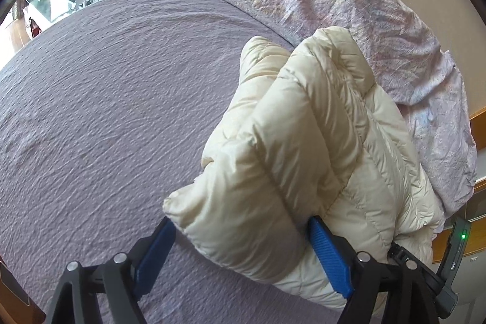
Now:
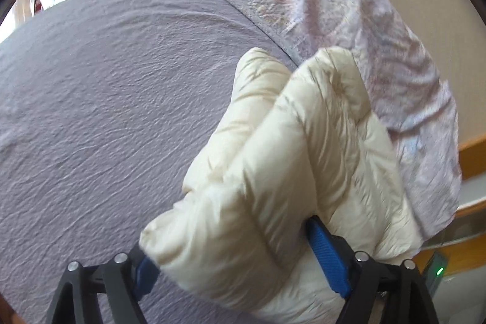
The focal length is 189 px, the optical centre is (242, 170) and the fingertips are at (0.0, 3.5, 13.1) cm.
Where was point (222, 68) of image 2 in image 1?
[227, 59]
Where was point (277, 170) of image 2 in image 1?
[284, 125]
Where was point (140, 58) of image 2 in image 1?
[150, 57]
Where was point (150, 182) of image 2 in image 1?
[171, 163]
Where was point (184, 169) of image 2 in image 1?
[202, 147]
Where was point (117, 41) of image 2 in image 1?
[126, 45]
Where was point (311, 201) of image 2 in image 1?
[323, 161]
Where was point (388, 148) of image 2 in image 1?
[398, 118]
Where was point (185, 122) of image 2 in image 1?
[199, 108]
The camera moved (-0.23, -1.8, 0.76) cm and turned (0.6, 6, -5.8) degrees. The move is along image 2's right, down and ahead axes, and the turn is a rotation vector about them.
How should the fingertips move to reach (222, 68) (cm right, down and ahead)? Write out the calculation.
Same point in image 1: (227, 59)
Lens distortion: too large to triangulate
Depth by eye ≈ 18.1 cm
Right of the camera ≈ -2.2 cm
Down from the camera ≈ -10.9 cm
Offset = (right, down, depth) − fingertips = (-2.2, -10.9, 18.1) − (0.0, 3.5, 13.1) = (-2.2, -14.4, 5.0) cm
Between the fingers? no
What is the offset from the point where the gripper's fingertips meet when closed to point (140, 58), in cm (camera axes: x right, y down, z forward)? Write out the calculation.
Same point in image 1: (150, 57)
Lens distortion: too large to triangulate
Depth by eye ≈ 12.9 cm
Right of the camera ≈ -9.1 cm
Down from the camera ≈ -10.0 cm
Offset = (right, down, depth) − fingertips = (-9.1, -10.0, 12.9) − (0.0, 3.5, 13.1) = (-9.1, -13.5, -0.2) cm
Between the fingers? no
